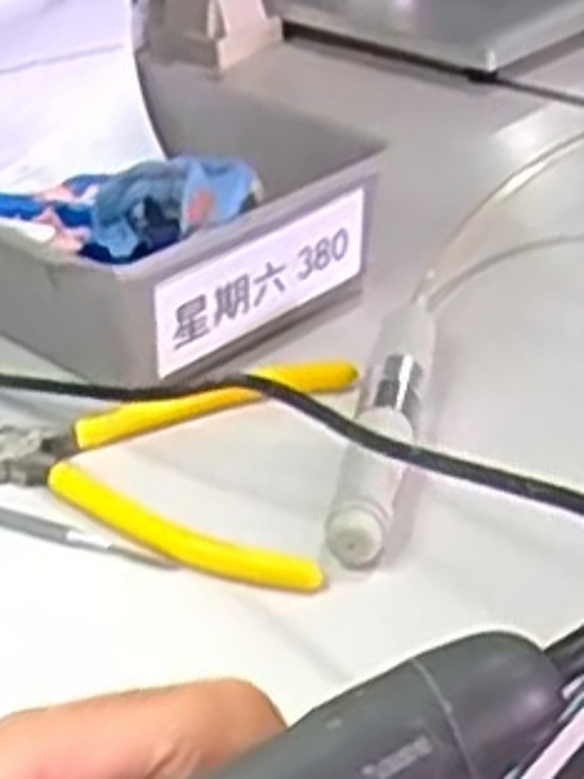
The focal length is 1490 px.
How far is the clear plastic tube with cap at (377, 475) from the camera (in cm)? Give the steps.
Endpoints: (419, 302), (349, 569)
Actual span ≈ 9.7 cm
Span in pixels = √((419 − 349)² + (569 − 302)²) = 276 px
Distance = focal length × actual span ÷ span in pixels = 1490 × 9.7 ÷ 276 = 52.4 cm
